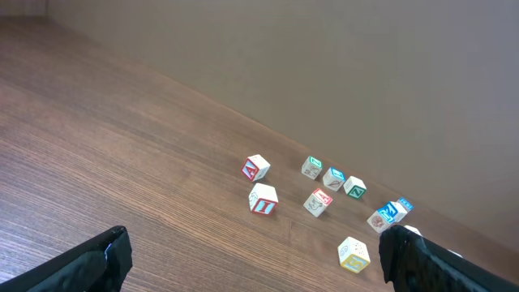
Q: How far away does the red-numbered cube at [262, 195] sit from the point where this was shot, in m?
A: 0.355
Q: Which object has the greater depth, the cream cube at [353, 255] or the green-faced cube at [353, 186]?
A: green-faced cube
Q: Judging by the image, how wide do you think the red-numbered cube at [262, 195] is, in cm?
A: 3.9
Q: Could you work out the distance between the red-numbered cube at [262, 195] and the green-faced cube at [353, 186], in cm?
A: 25.1
